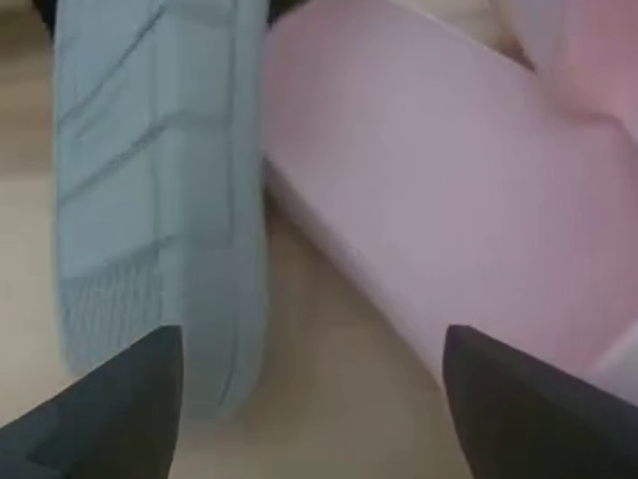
In the comparison between the surface at (317, 38) and the surface at (11, 32), the closer to the camera is the surface at (317, 38).
The camera depth at the surface at (327, 161) is 174 mm.
Along the camera's viewing axis, the grey slide at pixel (163, 154) is 122 mm out.
The distance from the camera to the surface at (13, 448) is 57 mm.
The surface at (163, 207) appears at a camera distance of 122 mm.
The surface at (154, 27) lies at roughly 127 mm from the camera.
The distance from the camera to the surface at (439, 2) comes out to 221 mm.
